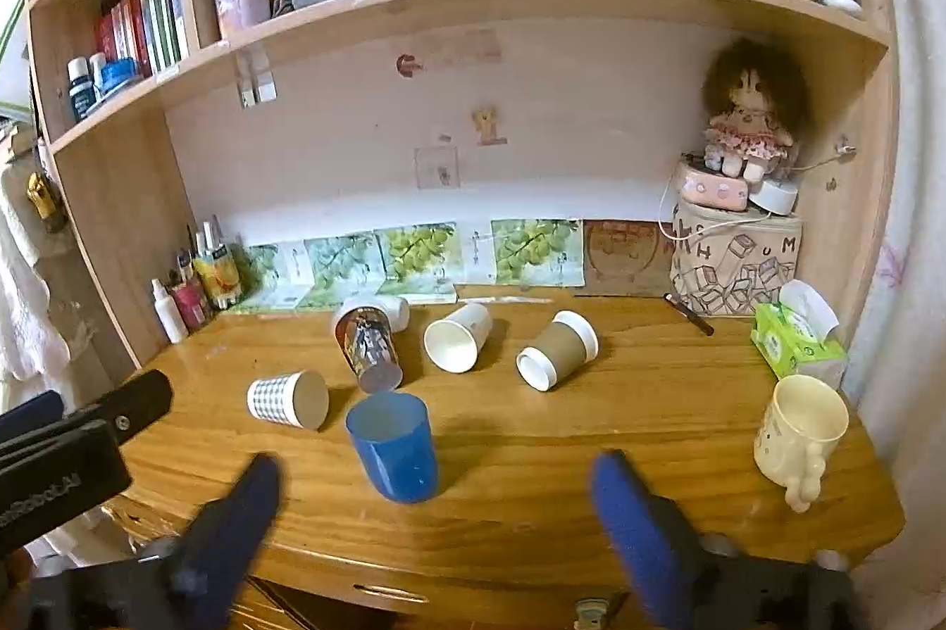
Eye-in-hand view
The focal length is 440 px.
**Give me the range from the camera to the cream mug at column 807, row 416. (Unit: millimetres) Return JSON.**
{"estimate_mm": 327}

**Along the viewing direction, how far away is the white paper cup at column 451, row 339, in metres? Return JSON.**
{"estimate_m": 0.534}

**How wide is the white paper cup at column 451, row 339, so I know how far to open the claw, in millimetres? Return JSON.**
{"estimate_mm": 91}

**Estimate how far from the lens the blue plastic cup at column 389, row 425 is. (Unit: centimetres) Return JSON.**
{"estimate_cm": 35.6}

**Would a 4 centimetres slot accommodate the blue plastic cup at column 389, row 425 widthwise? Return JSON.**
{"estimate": false}

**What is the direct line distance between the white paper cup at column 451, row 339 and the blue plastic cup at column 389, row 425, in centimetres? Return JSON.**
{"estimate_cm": 20.0}

